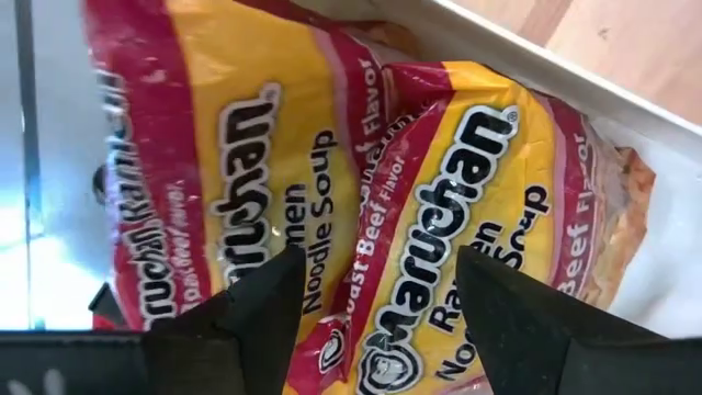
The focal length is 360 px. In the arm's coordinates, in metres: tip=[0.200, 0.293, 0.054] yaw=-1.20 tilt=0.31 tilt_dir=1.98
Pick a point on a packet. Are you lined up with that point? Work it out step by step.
Packet: at (500, 180)
Going straight down, the gripper lands at: (386, 262)
Gap right in the picture ≈ 0.030 m
Gap up in the picture ≈ 0.028 m
Picture right, in the arm's axes = (cos(yaw), sin(yaw)) = (cos(-1.20), sin(-1.20)) = (0.362, -0.932)
Picture up, in the arm's axes = (-sin(yaw), cos(yaw)) = (0.932, 0.362)
Move = gap right * picture right + gap up * picture up = 0.030 * (0.362, -0.932) + 0.028 * (0.932, 0.362) = (0.037, -0.018) m
New position = tip + move = (0.200, 0.293) + (0.037, -0.018) = (0.237, 0.275) m
Distance to move = sqrt(0.037^2 + (-0.018)^2) = 0.041 m
Lined up (within 0.02 m)? 0.041 >= 0.02, so no
